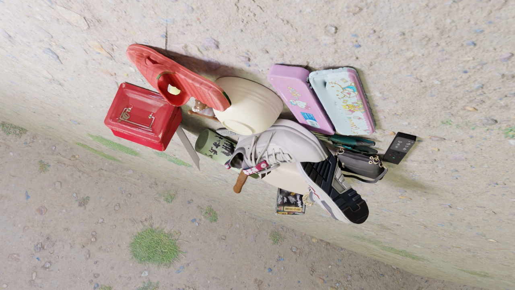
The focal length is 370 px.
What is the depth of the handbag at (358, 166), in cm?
85.1
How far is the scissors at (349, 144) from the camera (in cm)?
80.4
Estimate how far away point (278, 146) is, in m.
0.754
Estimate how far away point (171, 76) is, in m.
0.672
